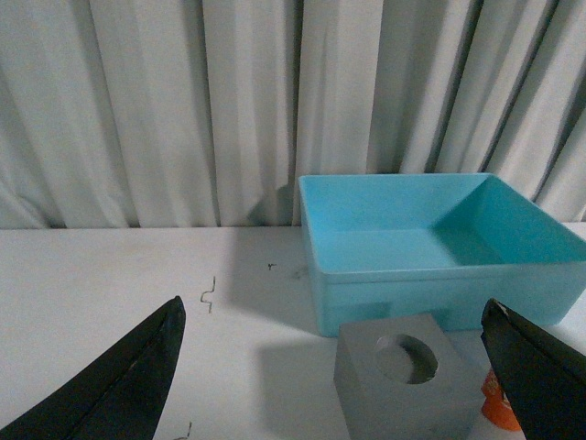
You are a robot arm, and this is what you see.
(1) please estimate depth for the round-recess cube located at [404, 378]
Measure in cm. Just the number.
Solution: 29.3
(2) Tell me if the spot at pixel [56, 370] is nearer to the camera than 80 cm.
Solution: yes
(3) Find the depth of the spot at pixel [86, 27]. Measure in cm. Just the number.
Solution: 44.4
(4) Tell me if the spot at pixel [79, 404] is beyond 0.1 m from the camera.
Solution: no
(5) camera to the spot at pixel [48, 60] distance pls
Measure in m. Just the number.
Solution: 0.455
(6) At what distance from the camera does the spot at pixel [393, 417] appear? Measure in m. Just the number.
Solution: 0.257
